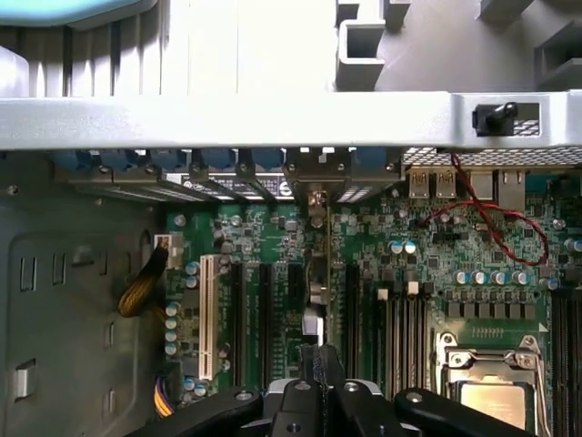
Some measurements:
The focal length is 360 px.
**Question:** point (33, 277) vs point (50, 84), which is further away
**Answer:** point (50, 84)

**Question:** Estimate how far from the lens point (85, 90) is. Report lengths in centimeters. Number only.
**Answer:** 28.8

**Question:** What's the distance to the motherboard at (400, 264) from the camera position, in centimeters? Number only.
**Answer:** 25.5

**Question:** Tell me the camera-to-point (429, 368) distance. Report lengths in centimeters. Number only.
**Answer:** 25.1

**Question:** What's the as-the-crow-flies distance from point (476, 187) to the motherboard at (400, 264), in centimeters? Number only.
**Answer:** 7.2

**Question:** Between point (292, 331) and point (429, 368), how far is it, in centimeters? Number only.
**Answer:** 10.0

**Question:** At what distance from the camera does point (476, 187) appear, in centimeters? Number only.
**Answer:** 22.6

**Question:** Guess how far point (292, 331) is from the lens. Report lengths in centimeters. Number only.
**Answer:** 25.8

